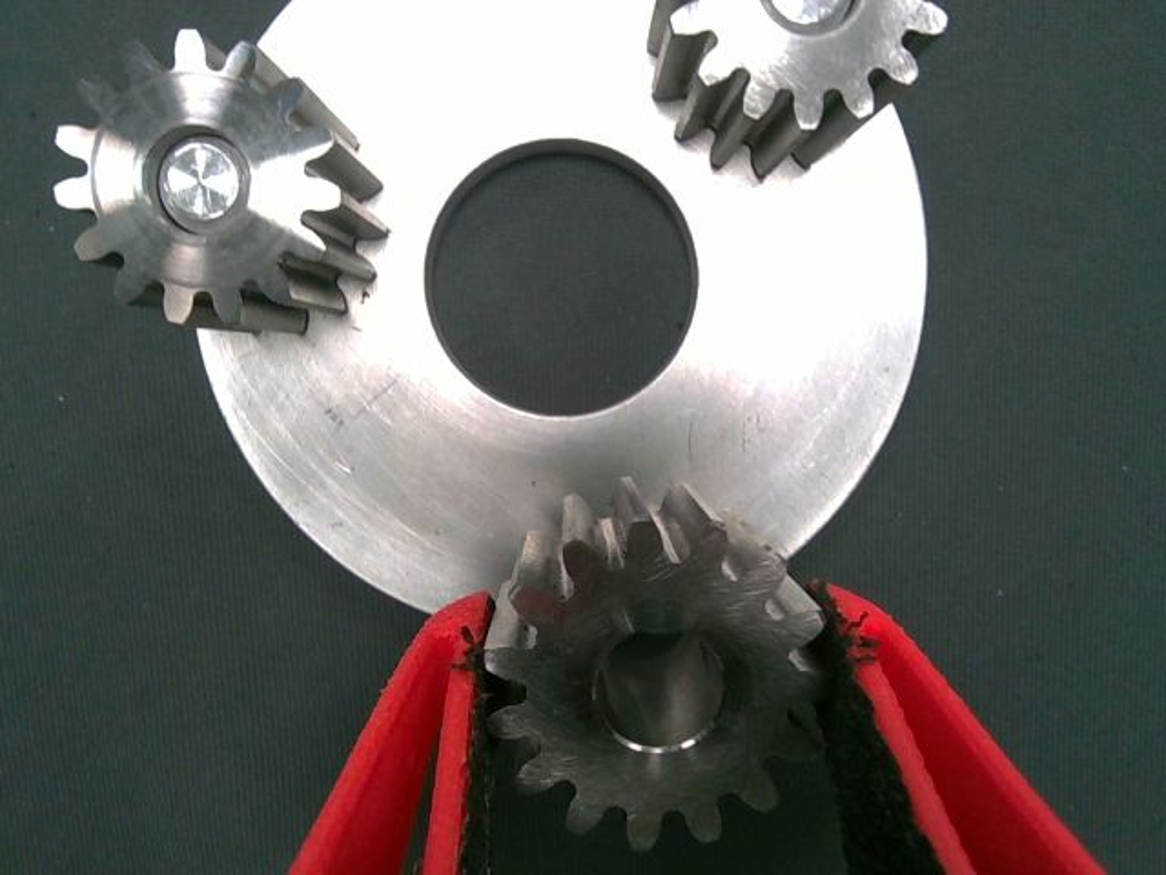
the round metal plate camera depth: 5 inches.
